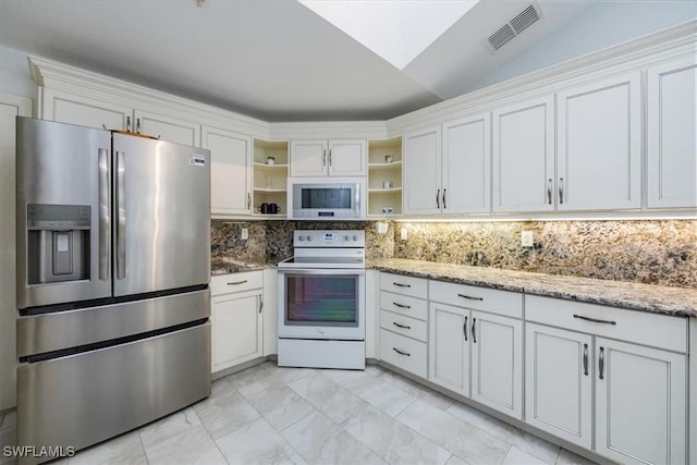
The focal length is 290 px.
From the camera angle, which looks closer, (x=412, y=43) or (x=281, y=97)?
(x=412, y=43)

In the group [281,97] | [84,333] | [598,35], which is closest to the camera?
[84,333]

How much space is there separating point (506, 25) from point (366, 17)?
1.00 meters

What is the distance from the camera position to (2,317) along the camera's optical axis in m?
1.97

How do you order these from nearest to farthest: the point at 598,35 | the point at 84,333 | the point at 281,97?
1. the point at 84,333
2. the point at 598,35
3. the point at 281,97

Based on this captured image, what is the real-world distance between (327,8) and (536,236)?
2.13m

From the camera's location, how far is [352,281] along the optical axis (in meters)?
2.61

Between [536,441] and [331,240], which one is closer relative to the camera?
[536,441]

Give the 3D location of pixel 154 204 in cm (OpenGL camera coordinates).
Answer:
(-125, 18, -186)

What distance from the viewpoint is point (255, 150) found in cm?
320

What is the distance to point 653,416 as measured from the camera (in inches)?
53.7

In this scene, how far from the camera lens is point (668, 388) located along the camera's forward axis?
4.35 ft

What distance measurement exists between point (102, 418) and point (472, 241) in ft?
9.40

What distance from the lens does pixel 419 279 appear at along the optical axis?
7.59 ft

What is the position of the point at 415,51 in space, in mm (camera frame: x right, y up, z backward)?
(477, 1288, -2068)

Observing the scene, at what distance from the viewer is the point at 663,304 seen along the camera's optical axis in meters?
1.33

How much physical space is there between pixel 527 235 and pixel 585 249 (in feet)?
1.21

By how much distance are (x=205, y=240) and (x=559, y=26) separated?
3039mm

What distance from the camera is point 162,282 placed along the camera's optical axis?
190 cm

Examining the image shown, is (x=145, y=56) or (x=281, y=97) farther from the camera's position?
(x=281, y=97)

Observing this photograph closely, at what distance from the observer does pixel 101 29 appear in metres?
1.75

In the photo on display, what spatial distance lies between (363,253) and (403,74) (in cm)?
167

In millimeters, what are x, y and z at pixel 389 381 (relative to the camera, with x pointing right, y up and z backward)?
(338, -1235, -2402)
